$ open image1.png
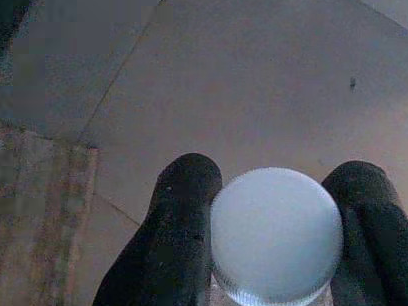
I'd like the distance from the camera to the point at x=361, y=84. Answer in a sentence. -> Measured from the camera, the point at x=361, y=84 is 0.627 meters away.
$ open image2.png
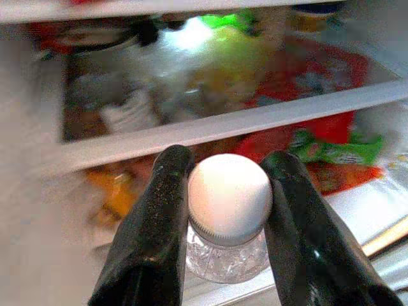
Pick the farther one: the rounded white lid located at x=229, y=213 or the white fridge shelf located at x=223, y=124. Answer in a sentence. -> Comparing the rounded white lid located at x=229, y=213 with the white fridge shelf located at x=223, y=124, the object at greater depth is the white fridge shelf.
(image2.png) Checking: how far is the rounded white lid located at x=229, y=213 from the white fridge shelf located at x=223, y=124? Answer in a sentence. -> The vector from the rounded white lid located at x=229, y=213 to the white fridge shelf located at x=223, y=124 has a length of 0.256 meters.
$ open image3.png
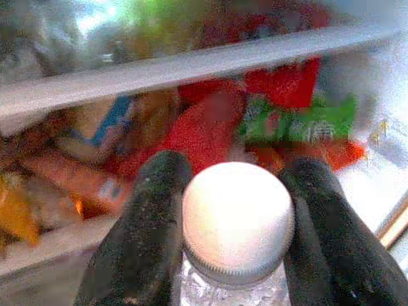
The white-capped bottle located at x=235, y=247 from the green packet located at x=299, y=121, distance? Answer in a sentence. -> From the white-capped bottle located at x=235, y=247 to the green packet located at x=299, y=121 it is 0.429 meters.
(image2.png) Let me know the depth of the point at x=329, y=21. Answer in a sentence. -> The image puts the point at x=329, y=21 at a depth of 0.499 meters.
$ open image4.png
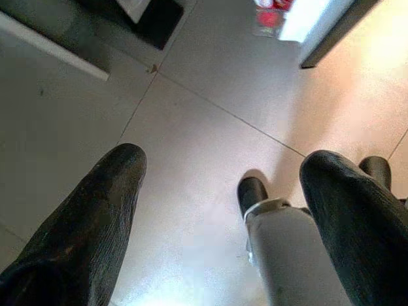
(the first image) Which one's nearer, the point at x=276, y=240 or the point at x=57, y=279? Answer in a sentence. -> Of the point at x=276, y=240 and the point at x=57, y=279, nearest the camera position is the point at x=276, y=240.
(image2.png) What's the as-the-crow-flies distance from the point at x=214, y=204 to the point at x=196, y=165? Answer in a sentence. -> The distance separating the point at x=214, y=204 and the point at x=196, y=165 is roughly 0.017 meters.
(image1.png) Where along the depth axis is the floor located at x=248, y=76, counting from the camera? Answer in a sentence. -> The floor located at x=248, y=76 is at a depth of 0.672 meters.
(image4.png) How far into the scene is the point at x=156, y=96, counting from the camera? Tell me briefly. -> The point at x=156, y=96 is at a depth of 0.656 meters.
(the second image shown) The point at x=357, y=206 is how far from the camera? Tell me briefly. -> The point at x=357, y=206 sits 0.611 meters from the camera.
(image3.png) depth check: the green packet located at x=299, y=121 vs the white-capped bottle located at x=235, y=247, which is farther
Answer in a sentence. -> Out of the green packet located at x=299, y=121 and the white-capped bottle located at x=235, y=247, the one further from the camera is the green packet.
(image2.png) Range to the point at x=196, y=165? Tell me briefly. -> The camera depth at the point at x=196, y=165 is 0.090 meters.
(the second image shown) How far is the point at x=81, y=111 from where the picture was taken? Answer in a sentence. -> The camera sees the point at x=81, y=111 at a depth of 0.355 meters.
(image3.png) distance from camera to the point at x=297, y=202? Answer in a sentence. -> Measured from the camera, the point at x=297, y=202 is 0.079 meters away.
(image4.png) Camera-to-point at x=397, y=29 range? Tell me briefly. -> The point at x=397, y=29 sits 0.592 meters from the camera.
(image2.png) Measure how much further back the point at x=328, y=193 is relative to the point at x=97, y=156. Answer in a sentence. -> From the viewpoint, the point at x=328, y=193 is farther than the point at x=97, y=156 by approximately 0.215 meters.
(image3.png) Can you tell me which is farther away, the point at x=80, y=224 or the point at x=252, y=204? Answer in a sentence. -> When the point at x=80, y=224 and the point at x=252, y=204 are compared by camera distance, the farther is the point at x=80, y=224.
